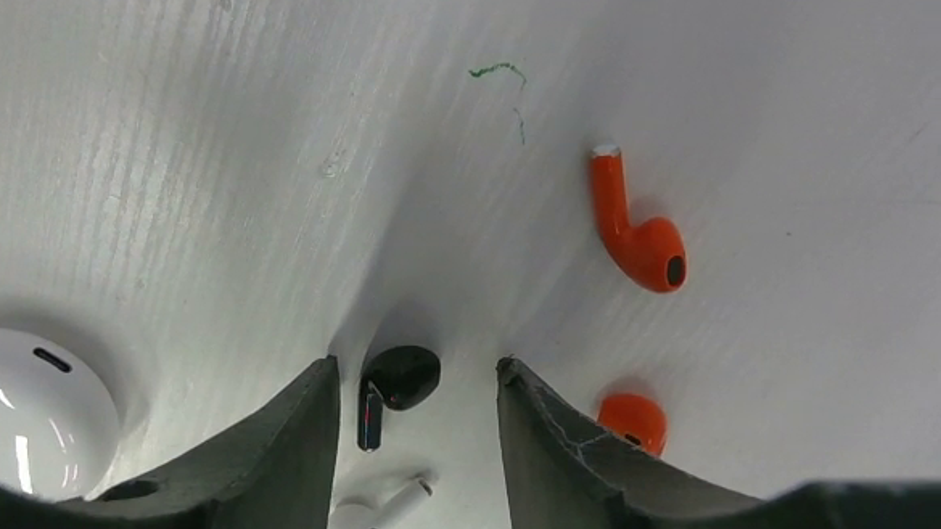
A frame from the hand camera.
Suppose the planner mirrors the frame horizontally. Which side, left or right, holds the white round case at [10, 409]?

Right

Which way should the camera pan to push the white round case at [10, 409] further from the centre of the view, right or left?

Right

